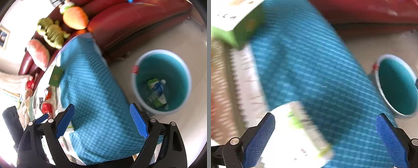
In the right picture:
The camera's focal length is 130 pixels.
Q1. The blue cloth near (x=311, y=60) and the green box near (x=238, y=21): which is further from the camera?
A1. the blue cloth

Q2. Determine whether the spot at pixel (x=346, y=96) is located at a distance greater than 100 mm from the camera.
A2. yes

Q3. distance from camera to the spot at pixel (x=291, y=44)? A rough figure will do.
A3. 255 mm

Q4. What depth does the camera see the spot at pixel (x=291, y=24) at? A rough figure will do.
A4. 278 mm

Q5. distance from the green box near (x=238, y=21) to the blue cloth near (x=311, y=60)? A rough figure will do.
A5. 155 mm

Q6. nearer the camera? the spot at pixel (x=394, y=94) or the spot at pixel (x=285, y=17)
A6. the spot at pixel (x=285, y=17)

Q7. Which of the spot at pixel (x=295, y=83) and the spot at pixel (x=302, y=46) is the camera farther from?
A7. the spot at pixel (x=302, y=46)

